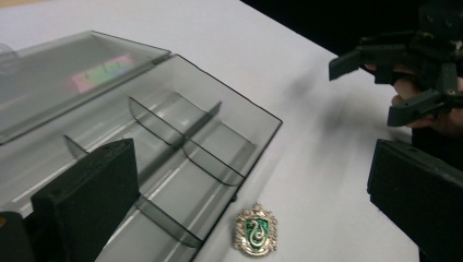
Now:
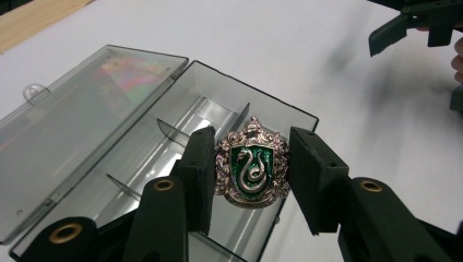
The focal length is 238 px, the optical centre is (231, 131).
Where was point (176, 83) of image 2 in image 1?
[155, 68]
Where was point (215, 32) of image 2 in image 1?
[197, 44]
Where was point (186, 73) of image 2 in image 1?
[166, 62]
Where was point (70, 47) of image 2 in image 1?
[50, 23]
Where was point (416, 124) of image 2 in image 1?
[360, 150]
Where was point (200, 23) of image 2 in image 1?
[184, 34]
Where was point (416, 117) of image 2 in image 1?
[360, 144]
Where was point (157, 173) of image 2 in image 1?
hidden
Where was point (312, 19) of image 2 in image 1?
[283, 53]
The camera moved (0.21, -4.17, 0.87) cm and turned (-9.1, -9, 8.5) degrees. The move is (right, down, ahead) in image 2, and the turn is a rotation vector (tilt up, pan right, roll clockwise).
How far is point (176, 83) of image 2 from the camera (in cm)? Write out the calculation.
In image 1: (155, 68)
Lens distortion: small
With the camera's turn undone = (155, 68) rotated by (9.1, 9, -8.5) degrees = (180, 39)
Disparity in y = 39 - 83 = -44 px
Pixels from centre = 39 - 131 = -92 px
Depth = (focal length × move down - pixels from centre × move ahead) / disparity = (238 × (-4.17) - (-92) × 0.87) / (-44) = (-992.46 - (-80.04)) / (-44) = -912.42 / (-44) = 20.7 cm
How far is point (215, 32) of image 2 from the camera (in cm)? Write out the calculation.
In image 1: (197, 44)
Lens distortion: small
With the camera's turn undone = (197, 44) rotated by (9.1, 9, -8.5) degrees = (217, 4)
Disparity in y = 4 - 32 = -28 px
Pixels from centre = 4 - 131 = -127 px
Depth = (focal length × move down - pixels from centre × move ahead) / disparity = (238 × (-4.17) - (-127) × 0.87) / (-28) = (-992.46 - (-110.49)) / (-28) = -881.97 / (-28) = 31.5 cm
